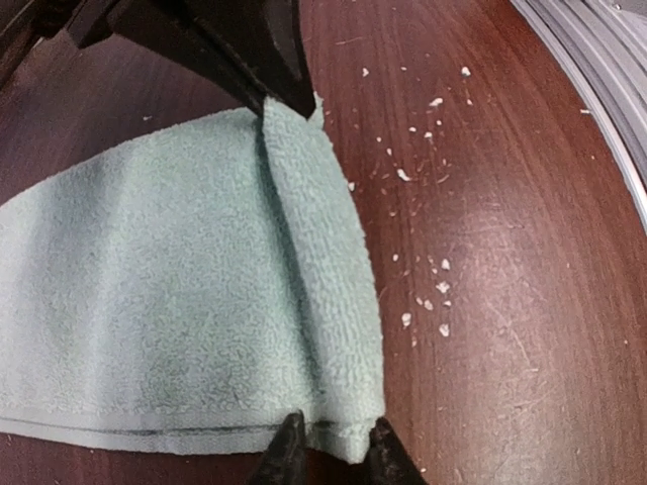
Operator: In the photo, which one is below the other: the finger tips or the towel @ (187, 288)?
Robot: the finger tips
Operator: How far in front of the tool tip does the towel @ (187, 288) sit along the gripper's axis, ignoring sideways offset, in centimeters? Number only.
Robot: 3.0
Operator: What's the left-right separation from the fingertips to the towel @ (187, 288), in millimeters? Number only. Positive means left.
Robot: +51
